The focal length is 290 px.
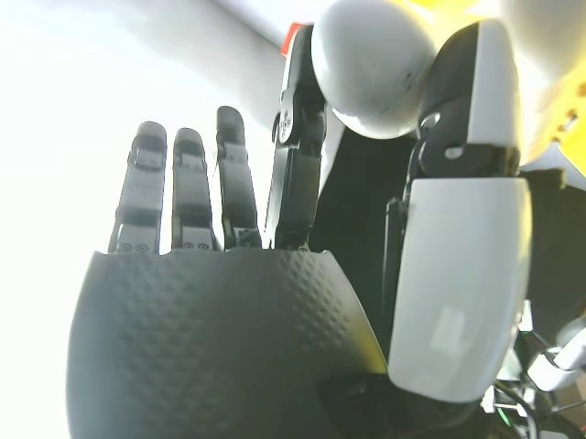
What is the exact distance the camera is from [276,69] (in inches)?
16.71

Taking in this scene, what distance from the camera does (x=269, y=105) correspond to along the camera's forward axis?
0.437 metres
